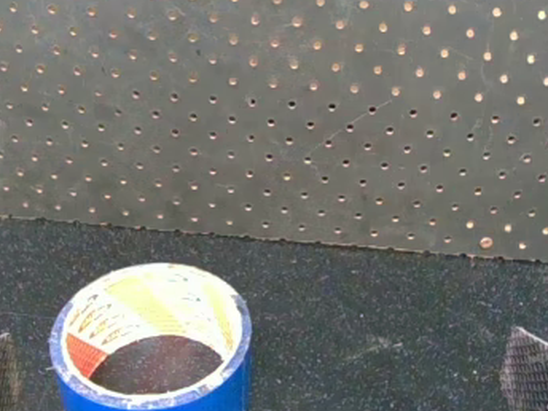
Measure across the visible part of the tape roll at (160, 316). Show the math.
True size ≈ 8.4 cm
Edge pixels: (53, 361), (249, 361)
Apparent size = 249 - 53 = 196 px
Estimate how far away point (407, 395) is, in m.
0.271
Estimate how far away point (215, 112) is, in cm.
34.2
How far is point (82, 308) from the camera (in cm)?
24.7
